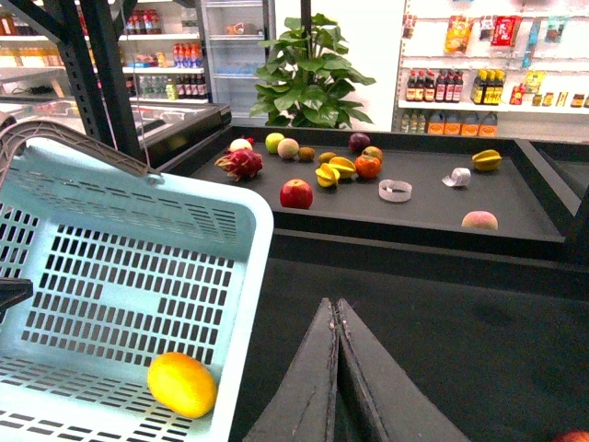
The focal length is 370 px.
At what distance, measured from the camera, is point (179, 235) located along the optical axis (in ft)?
1.73

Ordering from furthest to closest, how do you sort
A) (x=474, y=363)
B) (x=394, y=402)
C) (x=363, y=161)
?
(x=363, y=161) → (x=474, y=363) → (x=394, y=402)

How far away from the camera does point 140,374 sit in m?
0.51

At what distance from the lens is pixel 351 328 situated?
0.08 m

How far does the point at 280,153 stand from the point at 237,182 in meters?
0.27

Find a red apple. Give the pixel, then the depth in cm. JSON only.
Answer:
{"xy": [296, 193], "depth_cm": 106.3}

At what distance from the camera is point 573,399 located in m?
0.54

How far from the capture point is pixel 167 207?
0.42 meters

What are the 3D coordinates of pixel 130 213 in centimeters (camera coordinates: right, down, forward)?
(-21.7, -1.6, 48.1)

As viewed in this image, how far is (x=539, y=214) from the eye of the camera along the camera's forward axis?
3.327ft

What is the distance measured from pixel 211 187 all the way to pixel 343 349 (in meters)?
0.30

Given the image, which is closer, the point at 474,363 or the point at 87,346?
the point at 87,346

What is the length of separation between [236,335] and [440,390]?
38.0 cm

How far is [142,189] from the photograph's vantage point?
37.0 cm

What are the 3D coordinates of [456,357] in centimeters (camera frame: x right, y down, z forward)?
(26.9, 21.9, 60.3)

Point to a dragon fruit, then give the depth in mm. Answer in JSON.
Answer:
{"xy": [240, 165], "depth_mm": 1250}

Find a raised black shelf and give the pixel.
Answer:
(414, 216)

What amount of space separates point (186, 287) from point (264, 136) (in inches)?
46.34

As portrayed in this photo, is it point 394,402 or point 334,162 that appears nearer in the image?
point 394,402

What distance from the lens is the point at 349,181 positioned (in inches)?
48.77
